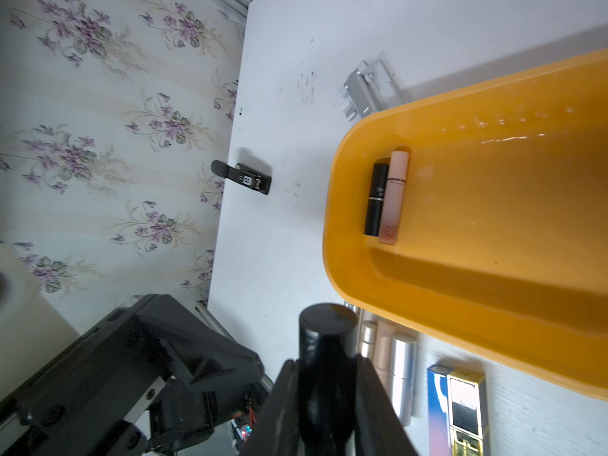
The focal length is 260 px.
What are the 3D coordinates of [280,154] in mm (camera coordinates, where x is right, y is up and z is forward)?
(-40, 122, 461)

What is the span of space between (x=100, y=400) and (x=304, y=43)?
484 millimetres

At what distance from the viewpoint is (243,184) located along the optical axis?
1.562 ft

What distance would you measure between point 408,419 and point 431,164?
230 millimetres

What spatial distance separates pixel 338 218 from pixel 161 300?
0.563 ft

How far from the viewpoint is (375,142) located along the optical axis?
258 millimetres

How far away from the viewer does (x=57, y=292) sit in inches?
21.45

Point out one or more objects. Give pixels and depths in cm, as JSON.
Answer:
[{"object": "pale pink tube", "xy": [394, 193], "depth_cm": 25.8}, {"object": "storage box", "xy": [345, 272], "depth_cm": 26.2}]

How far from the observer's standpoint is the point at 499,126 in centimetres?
19.5

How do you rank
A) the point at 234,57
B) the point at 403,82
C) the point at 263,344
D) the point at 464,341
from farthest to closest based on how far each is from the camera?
1. the point at 234,57
2. the point at 263,344
3. the point at 403,82
4. the point at 464,341

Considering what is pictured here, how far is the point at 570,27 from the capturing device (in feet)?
0.578

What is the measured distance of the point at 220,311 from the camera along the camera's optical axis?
1.954 ft

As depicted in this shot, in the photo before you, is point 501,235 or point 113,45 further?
point 113,45

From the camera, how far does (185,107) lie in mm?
633

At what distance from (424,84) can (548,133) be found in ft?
0.409

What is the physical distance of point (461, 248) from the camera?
220 mm

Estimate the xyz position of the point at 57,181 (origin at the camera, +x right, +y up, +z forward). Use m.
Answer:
(-0.464, 0.083, 0.518)

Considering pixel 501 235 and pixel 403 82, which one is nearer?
pixel 501 235
